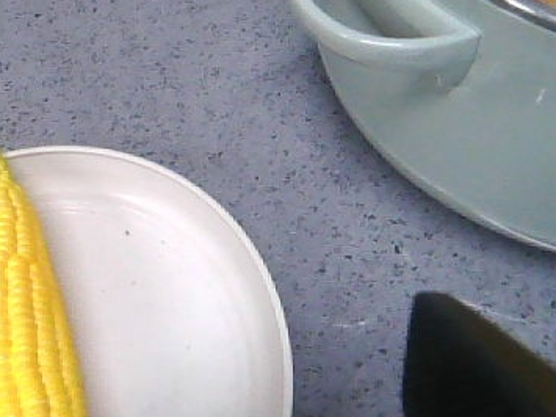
### With the gripper at the image centre, which of its sides is less likely to bump the white plate located at [171, 298], left or right?
right

### To put the white plate located at [171, 298] dead centre, is aiming the camera a bit more to the right the correct fix?
no

